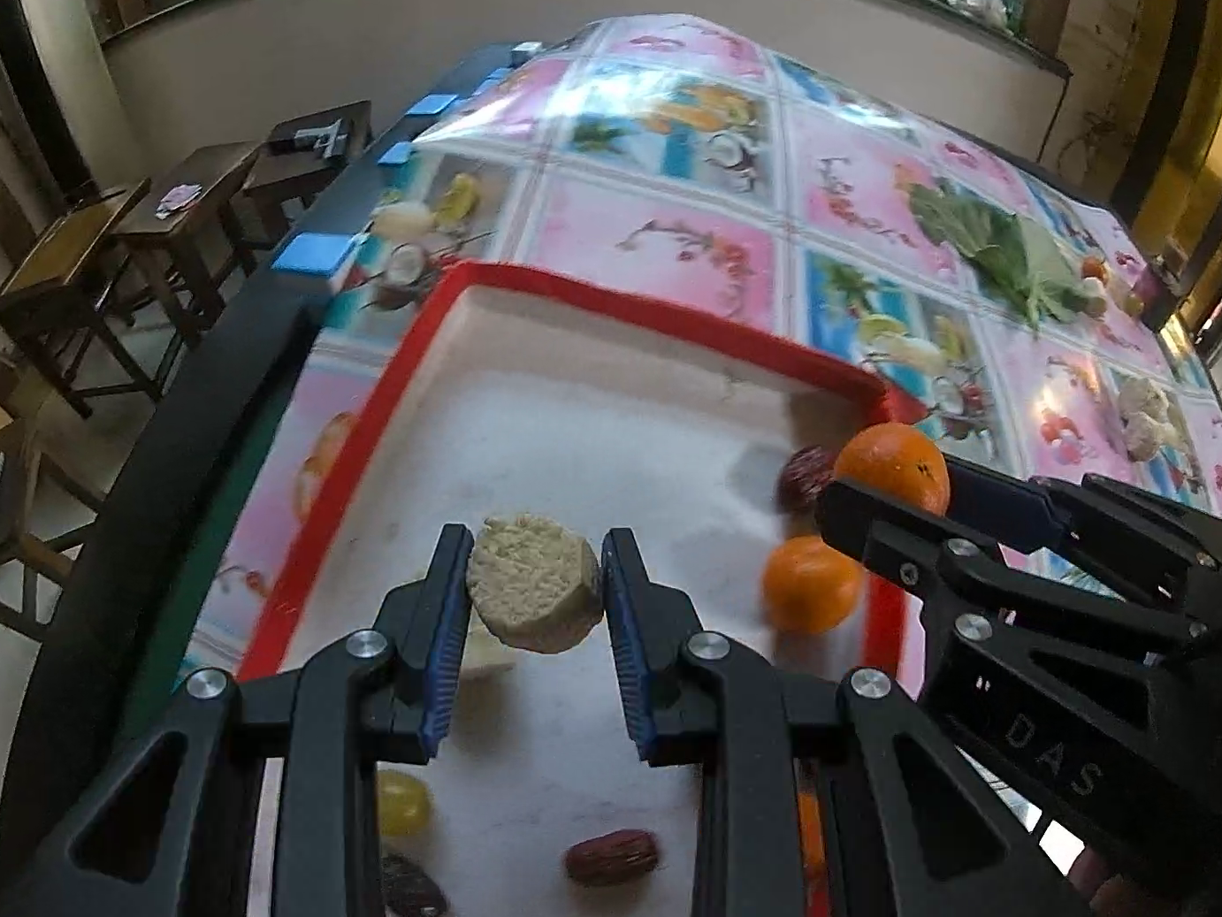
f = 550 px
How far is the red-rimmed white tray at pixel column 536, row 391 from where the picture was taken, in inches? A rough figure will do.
About 9 in.
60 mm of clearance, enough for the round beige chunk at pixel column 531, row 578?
Yes.
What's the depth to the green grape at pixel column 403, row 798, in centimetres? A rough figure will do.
About 12 cm.
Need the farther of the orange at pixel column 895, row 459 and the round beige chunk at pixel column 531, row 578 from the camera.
The orange.
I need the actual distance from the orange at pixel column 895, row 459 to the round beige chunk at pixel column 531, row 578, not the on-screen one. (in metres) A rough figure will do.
About 0.10 m.
